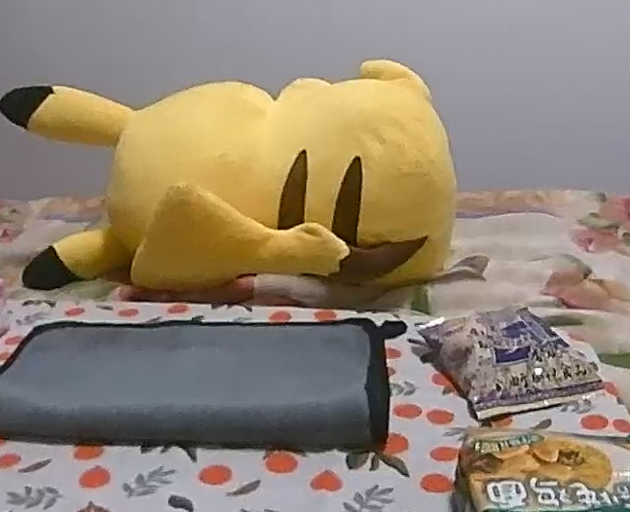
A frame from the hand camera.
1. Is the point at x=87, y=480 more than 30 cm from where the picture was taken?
yep
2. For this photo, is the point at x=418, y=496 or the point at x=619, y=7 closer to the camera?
the point at x=418, y=496
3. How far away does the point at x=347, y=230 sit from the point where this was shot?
roughly 74.2 cm
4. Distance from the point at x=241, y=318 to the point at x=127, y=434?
roughly 22.2 cm
